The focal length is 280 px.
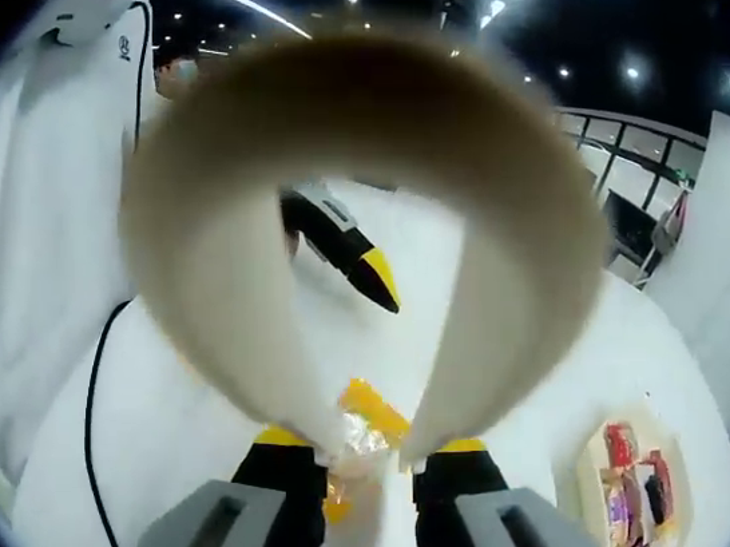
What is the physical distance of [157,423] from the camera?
0.11 meters

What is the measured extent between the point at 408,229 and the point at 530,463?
1.046ft

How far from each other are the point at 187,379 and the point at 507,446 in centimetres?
21.3

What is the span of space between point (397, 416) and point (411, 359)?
0.06m

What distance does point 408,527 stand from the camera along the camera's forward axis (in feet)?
0.32

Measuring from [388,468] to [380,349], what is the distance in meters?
0.09

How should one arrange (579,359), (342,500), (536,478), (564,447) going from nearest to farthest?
(342,500) < (536,478) < (564,447) < (579,359)

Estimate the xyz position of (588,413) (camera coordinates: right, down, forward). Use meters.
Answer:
(0.214, 0.129, 0.179)

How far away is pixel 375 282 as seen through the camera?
0.679 ft

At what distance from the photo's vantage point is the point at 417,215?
44.3cm

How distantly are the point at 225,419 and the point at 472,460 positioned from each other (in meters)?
0.13

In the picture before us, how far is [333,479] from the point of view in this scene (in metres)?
0.11

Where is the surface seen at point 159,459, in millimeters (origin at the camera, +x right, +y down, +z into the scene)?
(-107, 94, 92)

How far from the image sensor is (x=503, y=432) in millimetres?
156

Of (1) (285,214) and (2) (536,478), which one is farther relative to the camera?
(1) (285,214)

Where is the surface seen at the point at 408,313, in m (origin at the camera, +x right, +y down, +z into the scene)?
(0.038, 0.034, 0.239)

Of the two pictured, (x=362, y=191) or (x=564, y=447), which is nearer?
(x=564, y=447)

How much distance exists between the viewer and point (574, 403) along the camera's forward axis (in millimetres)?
188

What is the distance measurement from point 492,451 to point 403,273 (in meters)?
0.19

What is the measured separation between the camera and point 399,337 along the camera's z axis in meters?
0.21

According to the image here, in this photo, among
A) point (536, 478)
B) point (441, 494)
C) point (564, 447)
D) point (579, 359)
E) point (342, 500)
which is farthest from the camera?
point (579, 359)

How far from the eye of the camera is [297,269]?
0.831 ft

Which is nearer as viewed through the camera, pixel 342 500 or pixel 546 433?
pixel 342 500
